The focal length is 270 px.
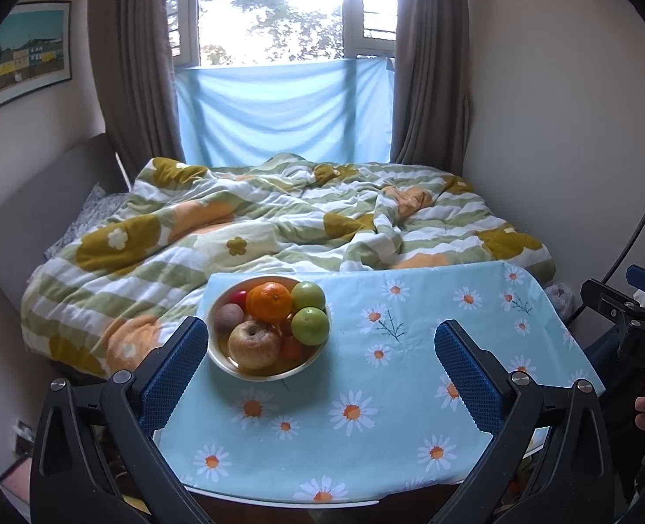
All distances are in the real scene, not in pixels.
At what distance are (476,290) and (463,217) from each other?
64.0 cm

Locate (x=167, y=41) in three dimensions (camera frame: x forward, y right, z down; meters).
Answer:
(0.955, -0.909, -1.254)

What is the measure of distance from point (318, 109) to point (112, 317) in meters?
1.463

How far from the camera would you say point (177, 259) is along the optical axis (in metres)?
0.776

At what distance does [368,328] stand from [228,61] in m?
1.661

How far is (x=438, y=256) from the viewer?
0.805 metres

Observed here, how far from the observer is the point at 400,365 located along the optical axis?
0.379 metres

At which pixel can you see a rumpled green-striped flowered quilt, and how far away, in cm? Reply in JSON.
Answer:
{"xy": [253, 232], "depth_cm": 88.4}

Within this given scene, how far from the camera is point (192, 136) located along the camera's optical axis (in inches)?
56.02

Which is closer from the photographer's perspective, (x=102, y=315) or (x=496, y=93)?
(x=102, y=315)

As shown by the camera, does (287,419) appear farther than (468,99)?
No

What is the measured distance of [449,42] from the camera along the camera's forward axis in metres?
1.025

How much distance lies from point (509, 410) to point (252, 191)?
3.582ft

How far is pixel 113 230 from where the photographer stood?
726 mm

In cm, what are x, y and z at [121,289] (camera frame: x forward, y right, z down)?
(67.7, -63.6, 9.9)

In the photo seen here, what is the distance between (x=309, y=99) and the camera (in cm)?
135.8

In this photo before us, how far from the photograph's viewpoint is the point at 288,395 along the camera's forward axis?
35.0cm

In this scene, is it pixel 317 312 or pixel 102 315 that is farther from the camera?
pixel 102 315
